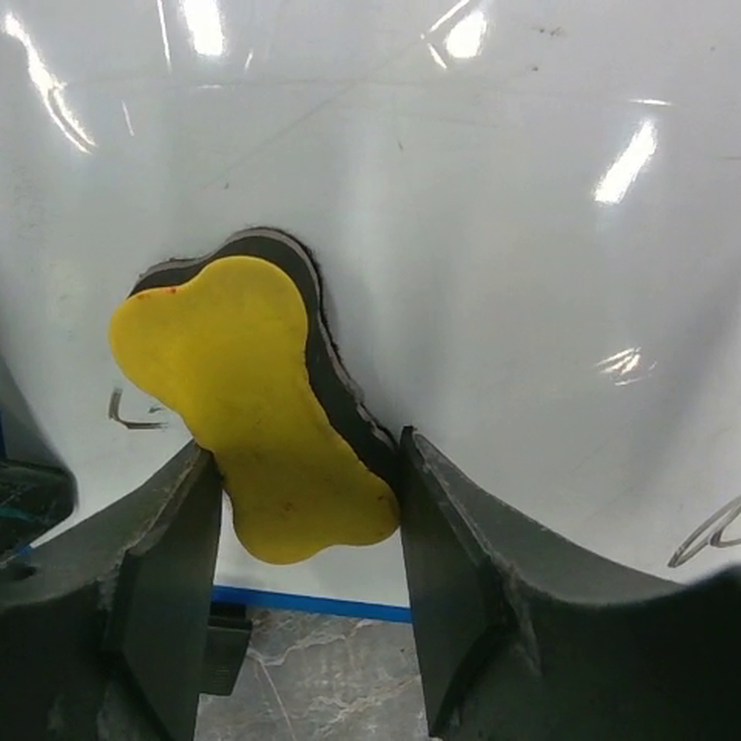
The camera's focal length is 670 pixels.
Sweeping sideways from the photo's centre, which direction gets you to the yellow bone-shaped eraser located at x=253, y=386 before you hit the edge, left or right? left
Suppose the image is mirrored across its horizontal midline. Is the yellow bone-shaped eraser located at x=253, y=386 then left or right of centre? left
